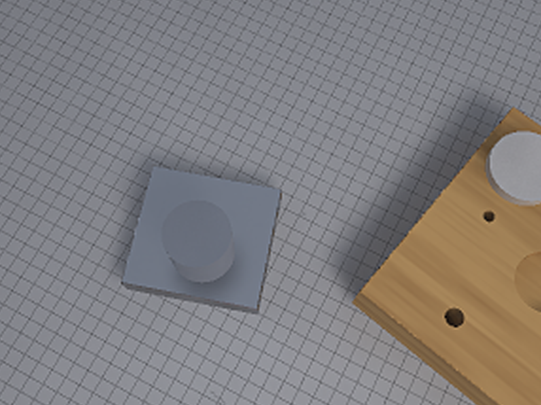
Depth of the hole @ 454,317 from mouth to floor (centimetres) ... 1.7
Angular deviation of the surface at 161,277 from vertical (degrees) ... 90
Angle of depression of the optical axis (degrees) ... 70
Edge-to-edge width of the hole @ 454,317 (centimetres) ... 0.9
